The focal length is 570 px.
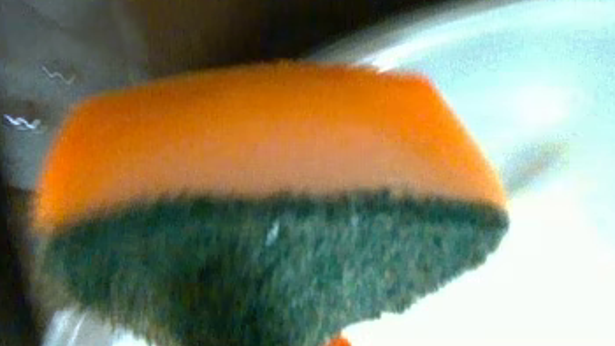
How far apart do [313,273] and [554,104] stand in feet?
0.28

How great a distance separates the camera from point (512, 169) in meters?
0.14

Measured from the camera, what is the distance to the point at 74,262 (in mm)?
63

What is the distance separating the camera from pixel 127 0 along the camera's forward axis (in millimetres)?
102

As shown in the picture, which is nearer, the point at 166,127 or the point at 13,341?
the point at 166,127

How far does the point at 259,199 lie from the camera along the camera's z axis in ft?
0.20

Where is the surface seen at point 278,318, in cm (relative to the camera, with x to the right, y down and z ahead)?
(-0.4, 1.7, 6.9)

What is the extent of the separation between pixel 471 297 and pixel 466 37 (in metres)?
0.08

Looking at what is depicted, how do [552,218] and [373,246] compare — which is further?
[552,218]

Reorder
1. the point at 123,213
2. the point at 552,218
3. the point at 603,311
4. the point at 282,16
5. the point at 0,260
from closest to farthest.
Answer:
the point at 123,213 → the point at 282,16 → the point at 0,260 → the point at 552,218 → the point at 603,311

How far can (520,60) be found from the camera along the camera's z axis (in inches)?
4.76

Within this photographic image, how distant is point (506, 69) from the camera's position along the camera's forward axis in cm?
12.2

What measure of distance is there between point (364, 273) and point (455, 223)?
13 mm

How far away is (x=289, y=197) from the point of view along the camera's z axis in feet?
0.21

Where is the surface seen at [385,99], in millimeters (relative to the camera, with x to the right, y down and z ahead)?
(10, -10, 77)

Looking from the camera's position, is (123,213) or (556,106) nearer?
(123,213)

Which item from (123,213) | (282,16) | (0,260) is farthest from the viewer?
(0,260)

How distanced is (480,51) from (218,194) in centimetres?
7.6

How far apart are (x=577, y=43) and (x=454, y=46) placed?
2.7cm

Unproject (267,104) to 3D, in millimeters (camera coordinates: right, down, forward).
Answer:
(-5, -9, 71)

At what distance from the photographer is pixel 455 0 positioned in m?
0.11

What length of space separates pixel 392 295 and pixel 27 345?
0.380 feet

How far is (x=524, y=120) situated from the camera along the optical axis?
13.1cm
